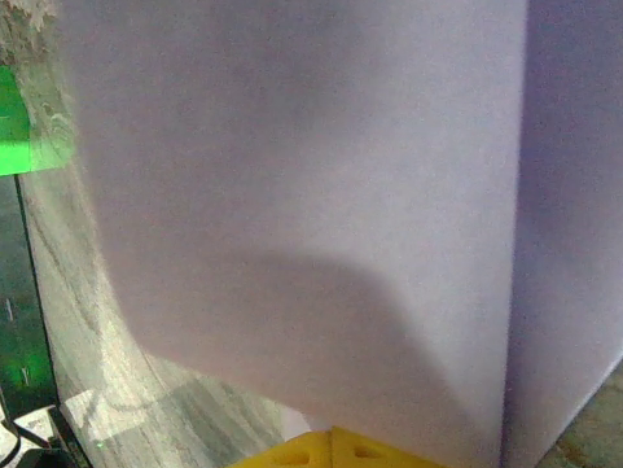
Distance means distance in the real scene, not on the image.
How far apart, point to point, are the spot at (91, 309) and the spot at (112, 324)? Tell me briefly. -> Best guess: 3.4 centimeters.
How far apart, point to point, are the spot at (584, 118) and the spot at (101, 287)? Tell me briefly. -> Best guess: 21.1 centimeters.
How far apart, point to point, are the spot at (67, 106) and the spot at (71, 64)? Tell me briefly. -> Best guess: 2.2 centimeters.
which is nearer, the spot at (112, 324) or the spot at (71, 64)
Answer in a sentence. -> The spot at (71, 64) is in front.
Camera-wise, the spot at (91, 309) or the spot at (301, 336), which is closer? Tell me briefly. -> Looks like the spot at (301, 336).
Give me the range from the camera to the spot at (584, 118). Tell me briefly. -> Maybe 4.7 centimeters.
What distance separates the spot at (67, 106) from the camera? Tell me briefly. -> Roughly 19.2 centimeters.
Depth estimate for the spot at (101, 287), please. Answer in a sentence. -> That's 22.0 centimeters.
